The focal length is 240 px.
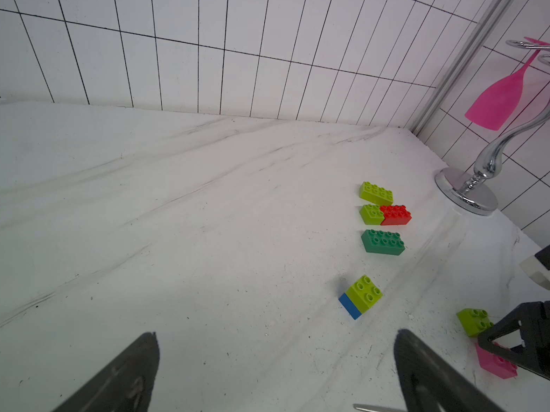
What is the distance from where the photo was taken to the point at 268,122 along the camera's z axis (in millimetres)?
572

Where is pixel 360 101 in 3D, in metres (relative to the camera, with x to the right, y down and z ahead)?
(0.247, -0.283, 0.690)

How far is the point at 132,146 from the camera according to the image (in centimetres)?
39.9

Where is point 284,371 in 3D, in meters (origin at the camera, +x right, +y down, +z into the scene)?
(0.010, 0.163, 0.248)

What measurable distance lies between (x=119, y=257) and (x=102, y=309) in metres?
0.056

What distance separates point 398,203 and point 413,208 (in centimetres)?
3.6

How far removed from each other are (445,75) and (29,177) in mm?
992

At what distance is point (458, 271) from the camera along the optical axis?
419 mm

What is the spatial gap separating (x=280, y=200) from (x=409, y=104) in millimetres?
611

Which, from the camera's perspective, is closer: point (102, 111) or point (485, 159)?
point (102, 111)

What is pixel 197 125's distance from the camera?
0.486 meters

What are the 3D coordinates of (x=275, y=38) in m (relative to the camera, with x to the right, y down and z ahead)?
(0.001, -0.336, 0.504)

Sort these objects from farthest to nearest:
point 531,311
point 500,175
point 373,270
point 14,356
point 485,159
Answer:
point 500,175 > point 485,159 > point 373,270 > point 531,311 > point 14,356

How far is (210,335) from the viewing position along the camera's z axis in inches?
9.84

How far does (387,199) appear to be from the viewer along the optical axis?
1.545ft

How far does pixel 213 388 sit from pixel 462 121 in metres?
0.878

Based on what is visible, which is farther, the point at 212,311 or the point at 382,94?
the point at 382,94

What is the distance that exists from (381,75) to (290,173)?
417 mm

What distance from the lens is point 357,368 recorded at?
0.886 feet

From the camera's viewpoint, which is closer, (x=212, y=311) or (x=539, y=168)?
(x=212, y=311)

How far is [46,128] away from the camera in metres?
0.373

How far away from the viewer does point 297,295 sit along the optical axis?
0.307m

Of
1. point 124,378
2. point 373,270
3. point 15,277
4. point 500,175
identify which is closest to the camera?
point 124,378
